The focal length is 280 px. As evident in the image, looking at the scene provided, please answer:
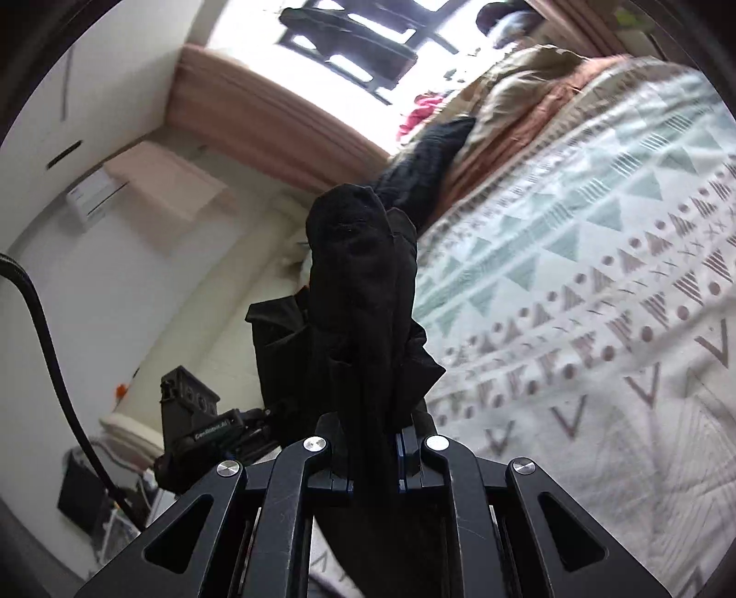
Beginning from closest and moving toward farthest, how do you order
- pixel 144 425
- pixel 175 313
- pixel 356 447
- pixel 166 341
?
pixel 356 447 → pixel 144 425 → pixel 166 341 → pixel 175 313

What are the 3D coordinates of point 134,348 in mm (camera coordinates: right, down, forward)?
(-1171, 155, 1038)

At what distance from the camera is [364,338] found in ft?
0.314

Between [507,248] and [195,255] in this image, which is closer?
[507,248]

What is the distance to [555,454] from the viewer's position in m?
0.189

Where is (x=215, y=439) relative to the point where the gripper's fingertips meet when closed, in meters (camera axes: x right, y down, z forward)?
(-0.131, 0.066, 0.066)

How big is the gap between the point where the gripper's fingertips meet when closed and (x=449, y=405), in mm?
260

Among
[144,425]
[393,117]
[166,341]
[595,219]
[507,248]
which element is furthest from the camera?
[393,117]

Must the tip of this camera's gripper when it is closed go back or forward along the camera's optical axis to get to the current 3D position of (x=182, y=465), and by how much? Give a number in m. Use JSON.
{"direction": "forward", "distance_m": 0.049}

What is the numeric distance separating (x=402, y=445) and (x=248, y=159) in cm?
206.3

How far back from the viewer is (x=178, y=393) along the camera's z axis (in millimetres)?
225

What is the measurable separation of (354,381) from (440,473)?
0.136 feet

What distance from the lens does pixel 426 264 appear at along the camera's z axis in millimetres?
719

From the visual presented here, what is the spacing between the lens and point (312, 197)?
1754mm

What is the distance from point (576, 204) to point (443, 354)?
0.331 m

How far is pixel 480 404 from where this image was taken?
1.014ft

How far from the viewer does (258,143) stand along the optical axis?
148.1 cm

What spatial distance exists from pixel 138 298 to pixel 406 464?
1.641m

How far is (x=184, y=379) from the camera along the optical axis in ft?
0.820

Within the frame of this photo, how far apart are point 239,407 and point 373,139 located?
1545 mm

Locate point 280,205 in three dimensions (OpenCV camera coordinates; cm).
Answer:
(-61.7, -76.3, 177.5)

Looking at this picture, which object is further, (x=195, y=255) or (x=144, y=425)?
(x=195, y=255)

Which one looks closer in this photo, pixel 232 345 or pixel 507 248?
pixel 507 248

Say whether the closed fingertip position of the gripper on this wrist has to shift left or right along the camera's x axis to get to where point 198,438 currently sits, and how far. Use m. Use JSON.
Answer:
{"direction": "left", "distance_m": 0.143}

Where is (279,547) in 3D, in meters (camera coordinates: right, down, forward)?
(-0.019, 0.048, 0.043)

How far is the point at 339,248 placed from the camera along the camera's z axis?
0.105m

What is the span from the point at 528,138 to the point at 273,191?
1.732 m
